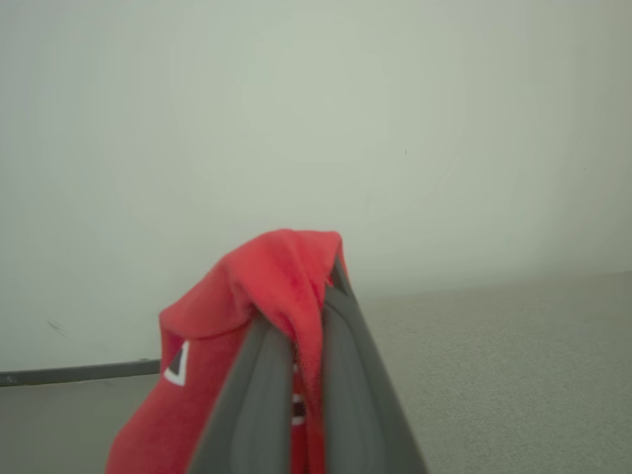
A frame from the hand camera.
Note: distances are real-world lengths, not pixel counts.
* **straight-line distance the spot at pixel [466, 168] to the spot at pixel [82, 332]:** 106.9 cm.
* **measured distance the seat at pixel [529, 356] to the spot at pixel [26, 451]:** 103.9 cm.
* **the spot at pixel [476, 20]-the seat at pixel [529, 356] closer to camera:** The seat at pixel [529, 356].
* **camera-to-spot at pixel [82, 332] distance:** 80.4 cm.
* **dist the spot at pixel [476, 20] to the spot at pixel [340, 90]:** 30.8 cm.
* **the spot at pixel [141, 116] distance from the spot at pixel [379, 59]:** 50.4 cm.
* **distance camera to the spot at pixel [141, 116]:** 67.0 cm.
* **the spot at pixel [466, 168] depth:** 83.5 cm.
